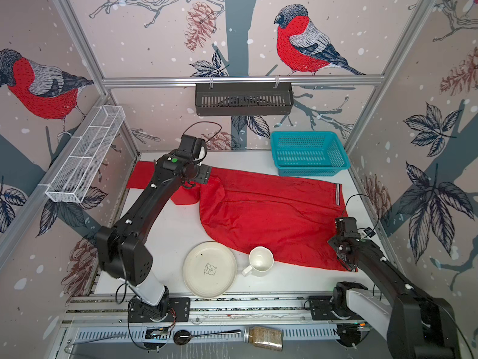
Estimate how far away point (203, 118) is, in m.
1.15
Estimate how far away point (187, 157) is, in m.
0.64
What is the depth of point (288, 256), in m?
0.85
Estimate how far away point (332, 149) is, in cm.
117.3
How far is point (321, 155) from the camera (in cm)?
122.0
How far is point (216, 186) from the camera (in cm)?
99.7
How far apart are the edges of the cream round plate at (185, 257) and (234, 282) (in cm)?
20.7
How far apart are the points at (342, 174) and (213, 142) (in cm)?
70.0
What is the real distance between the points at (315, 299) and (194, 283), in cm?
42.6
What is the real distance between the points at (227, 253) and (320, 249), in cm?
36.4
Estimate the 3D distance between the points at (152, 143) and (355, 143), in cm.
112.6
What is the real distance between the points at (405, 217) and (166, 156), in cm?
90.6
